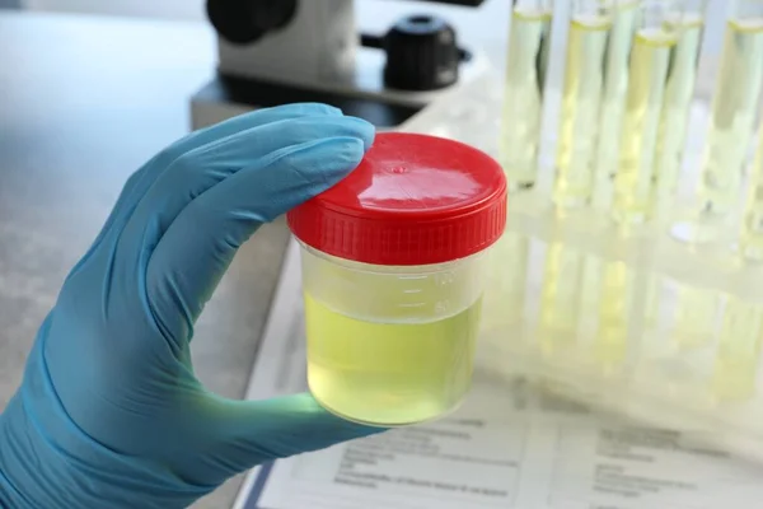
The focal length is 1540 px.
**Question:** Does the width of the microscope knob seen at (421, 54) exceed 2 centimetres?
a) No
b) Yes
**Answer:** b

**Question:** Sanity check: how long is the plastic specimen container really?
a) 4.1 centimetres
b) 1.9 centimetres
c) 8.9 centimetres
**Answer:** c

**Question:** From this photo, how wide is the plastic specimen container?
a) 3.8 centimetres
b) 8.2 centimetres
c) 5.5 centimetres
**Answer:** c

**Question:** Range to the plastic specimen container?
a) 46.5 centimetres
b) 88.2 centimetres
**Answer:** a

